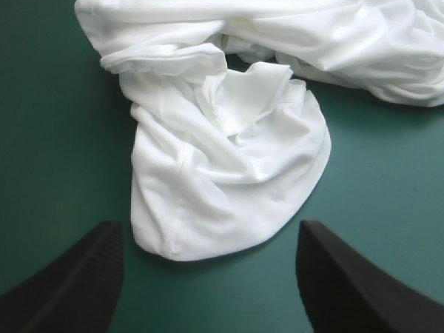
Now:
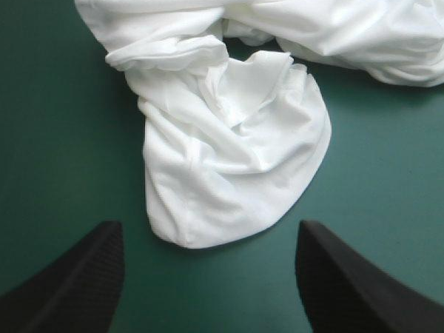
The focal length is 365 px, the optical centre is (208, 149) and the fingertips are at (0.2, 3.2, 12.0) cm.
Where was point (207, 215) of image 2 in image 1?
[196, 224]
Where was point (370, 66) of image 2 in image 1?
[370, 83]
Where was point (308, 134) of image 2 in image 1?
[307, 145]
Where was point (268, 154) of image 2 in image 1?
[265, 165]
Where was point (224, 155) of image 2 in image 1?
[218, 164]
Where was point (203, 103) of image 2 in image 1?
[198, 111]
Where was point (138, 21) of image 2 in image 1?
[137, 29]
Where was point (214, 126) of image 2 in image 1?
[209, 132]
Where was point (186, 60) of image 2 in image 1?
[183, 64]
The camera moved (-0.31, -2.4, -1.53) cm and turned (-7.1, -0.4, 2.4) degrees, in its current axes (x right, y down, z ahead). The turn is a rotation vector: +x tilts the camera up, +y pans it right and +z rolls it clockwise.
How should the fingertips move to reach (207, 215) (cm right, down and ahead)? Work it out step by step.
In image 1: (196, 224)
Lens distortion: small
Corrected for the turn = (196, 224) rotated by (7.1, 0.4, -2.4) degrees = (201, 178)
Disparity in y = 178 - 215 = -37 px
Pixels from centre = 178 - 149 = 29 px
Depth = (focal length × move down - pixels from centre × move ahead) / disparity = (365 × (-2.4) - 29 × (-1.53)) / (-37) = (-876 - (-44.37)) / (-37) = -831.63 / (-37) = 22.5 cm
Right of the camera = (x - centre x) × depth / focal length = (207 - 208) × 22.5 / 365 = -0.1 cm
Down from the camera = (y - centre y) × depth / focal length = (215 - 149) × 22.5 / 365 = 4.1 cm
From the fingertips = (right, down, depth) - fingertips = (-0.1, 4.1, 22.5) - (0.2, 3.2, 12.0) = (-0.3, 0.9, 10.5) cm
Would the fingertips close on that exact spot? no
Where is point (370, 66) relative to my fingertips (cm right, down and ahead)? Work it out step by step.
In image 1: (370, 83)
Lens distortion: small
Corrected for the turn = (370, 83) rotated by (7.1, 0.4, -2.4) degrees = (374, 28)
Disparity in y = 28 - 66 = -38 px
Pixels from centre = 28 - 149 = -121 px
Depth = (focal length × move down - pixels from centre × move ahead) / disparity = (365 × (-2.4) - (-121) × (-1.53)) / (-38) = (-876 - 185.13) / (-38) = -1061.13 / (-38) = 27.9 cm
Right of the camera ≈ 12.2 cm
Down from the camera ≈ -6.3 cm
From the fingertips = (right, down, depth) - fingertips = (12.2, -6.3, 27.9) - (0.2, 3.2, 12.0) = (12.0, -9.5, 15.9) cm
Would the fingertips close on that exact spot? no
